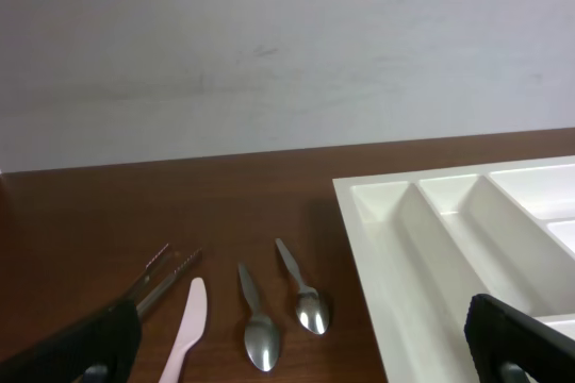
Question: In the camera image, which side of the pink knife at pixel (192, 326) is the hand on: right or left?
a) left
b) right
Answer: b) right

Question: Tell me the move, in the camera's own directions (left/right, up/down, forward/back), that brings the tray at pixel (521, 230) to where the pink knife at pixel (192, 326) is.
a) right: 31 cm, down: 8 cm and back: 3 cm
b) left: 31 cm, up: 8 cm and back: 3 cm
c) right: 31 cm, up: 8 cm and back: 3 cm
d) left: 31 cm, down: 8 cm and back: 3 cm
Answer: d) left: 31 cm, down: 8 cm and back: 3 cm

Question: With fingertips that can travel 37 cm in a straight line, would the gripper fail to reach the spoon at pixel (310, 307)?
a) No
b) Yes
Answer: a) No

